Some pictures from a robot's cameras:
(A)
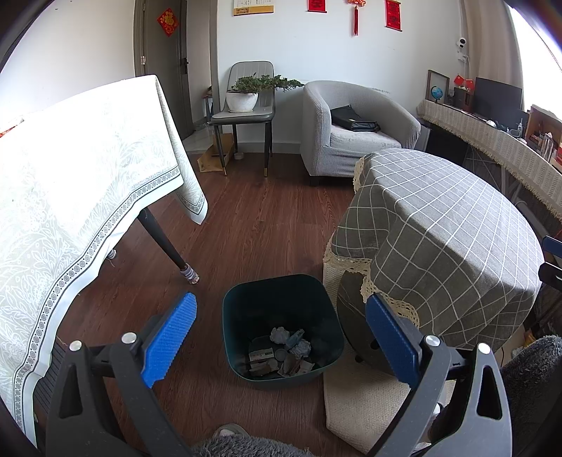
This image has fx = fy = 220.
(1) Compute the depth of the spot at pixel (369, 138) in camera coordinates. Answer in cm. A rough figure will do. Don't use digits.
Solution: One hundred eleven centimetres
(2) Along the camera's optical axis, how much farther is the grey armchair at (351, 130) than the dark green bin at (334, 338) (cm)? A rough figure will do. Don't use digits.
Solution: Seventy-nine centimetres
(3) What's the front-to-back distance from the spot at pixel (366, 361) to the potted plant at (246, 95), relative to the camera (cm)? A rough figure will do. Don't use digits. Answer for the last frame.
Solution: Seventy centimetres
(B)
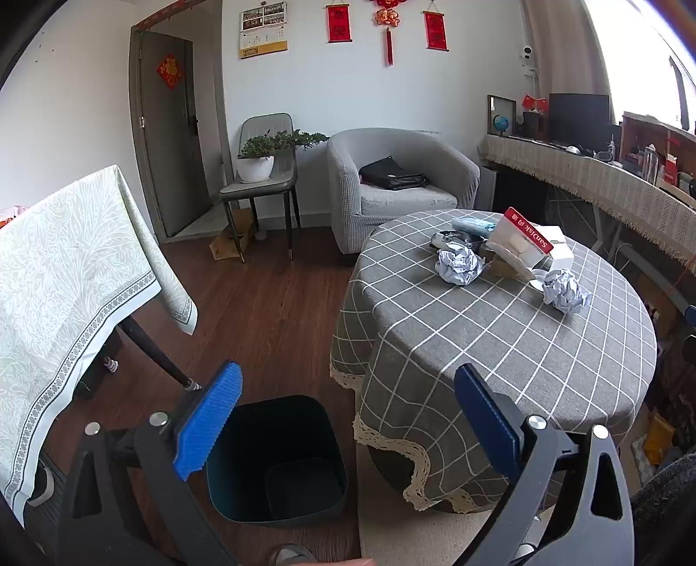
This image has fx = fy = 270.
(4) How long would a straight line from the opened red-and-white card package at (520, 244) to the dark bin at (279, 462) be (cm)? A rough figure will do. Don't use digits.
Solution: Sixty-nine centimetres
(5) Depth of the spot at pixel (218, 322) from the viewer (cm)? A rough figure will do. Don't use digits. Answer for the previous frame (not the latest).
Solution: Sixty-seven centimetres
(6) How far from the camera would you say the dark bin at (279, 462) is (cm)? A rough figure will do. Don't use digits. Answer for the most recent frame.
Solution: Fifty-six centimetres
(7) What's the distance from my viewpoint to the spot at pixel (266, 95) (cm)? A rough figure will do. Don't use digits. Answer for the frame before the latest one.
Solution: One hundred thirty-seven centimetres
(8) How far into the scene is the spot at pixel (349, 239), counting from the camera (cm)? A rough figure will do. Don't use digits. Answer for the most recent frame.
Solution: One hundred twenty-one centimetres
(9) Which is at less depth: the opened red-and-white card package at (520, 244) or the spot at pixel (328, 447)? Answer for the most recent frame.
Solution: The opened red-and-white card package at (520, 244)
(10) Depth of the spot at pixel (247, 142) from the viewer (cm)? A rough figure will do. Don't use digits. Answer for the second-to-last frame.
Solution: One hundred seventy-seven centimetres
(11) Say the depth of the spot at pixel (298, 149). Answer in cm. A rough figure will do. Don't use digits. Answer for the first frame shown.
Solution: One hundred seventy-five centimetres
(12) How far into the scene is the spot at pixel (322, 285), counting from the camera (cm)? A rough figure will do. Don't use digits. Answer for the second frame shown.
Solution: One hundred twenty-four centimetres
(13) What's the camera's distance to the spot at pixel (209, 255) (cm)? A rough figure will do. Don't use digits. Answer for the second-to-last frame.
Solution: Ninety-one centimetres
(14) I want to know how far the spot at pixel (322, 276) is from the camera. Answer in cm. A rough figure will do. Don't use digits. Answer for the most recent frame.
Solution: One hundred thirty-one centimetres
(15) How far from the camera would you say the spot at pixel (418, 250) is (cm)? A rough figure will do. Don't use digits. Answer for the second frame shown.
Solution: Thirty-six centimetres
